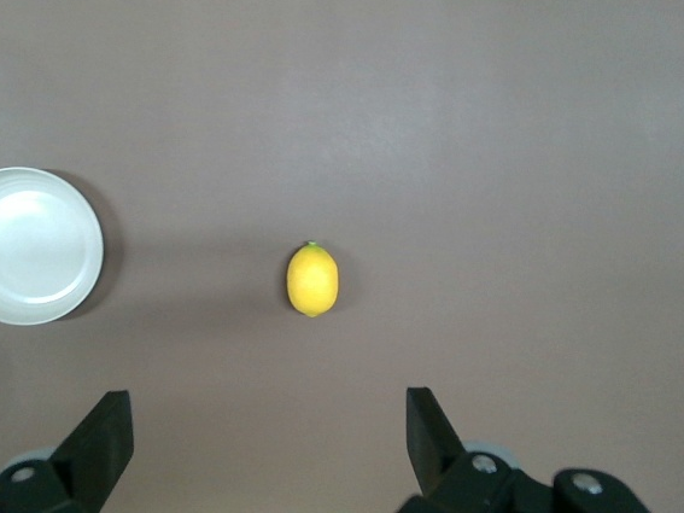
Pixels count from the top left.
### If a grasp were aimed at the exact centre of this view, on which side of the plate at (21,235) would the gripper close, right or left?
Right.

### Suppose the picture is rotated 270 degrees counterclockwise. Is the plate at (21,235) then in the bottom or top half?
Top.

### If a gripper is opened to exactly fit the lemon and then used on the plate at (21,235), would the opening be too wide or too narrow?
Too narrow.

